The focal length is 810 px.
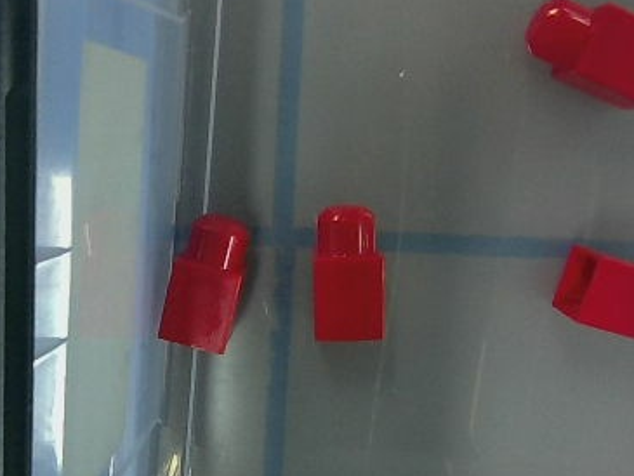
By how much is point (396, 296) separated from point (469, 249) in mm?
41

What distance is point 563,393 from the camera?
1.312 feet

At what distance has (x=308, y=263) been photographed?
15.14 inches

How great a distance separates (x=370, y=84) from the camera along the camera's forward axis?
0.374m

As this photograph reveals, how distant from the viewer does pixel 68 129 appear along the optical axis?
212mm

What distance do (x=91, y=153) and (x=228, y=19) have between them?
15.2cm

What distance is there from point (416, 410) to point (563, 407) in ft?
0.234

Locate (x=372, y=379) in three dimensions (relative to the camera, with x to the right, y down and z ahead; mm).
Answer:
(27, 69, 395)

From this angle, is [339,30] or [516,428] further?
[516,428]

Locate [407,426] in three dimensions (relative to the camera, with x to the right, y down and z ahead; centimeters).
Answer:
(4.4, 9.3, 39.9)

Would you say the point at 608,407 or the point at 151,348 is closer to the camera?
the point at 151,348

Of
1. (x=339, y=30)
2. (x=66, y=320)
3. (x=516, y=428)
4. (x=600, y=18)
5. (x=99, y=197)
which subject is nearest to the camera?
(x=66, y=320)

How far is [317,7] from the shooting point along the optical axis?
0.368 m

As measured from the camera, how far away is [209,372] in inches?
15.31

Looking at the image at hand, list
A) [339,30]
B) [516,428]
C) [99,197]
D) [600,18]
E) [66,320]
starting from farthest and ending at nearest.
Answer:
1. [516,428]
2. [339,30]
3. [600,18]
4. [99,197]
5. [66,320]

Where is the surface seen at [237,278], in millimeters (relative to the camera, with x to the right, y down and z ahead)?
(-35, 18, 348)

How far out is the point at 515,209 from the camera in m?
0.386

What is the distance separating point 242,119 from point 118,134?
11.0cm

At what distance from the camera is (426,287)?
1.278 ft

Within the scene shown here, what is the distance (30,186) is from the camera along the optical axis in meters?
0.194

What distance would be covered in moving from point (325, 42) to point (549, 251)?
0.143m

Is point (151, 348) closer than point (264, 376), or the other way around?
point (151, 348)

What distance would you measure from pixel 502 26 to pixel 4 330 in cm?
26.6
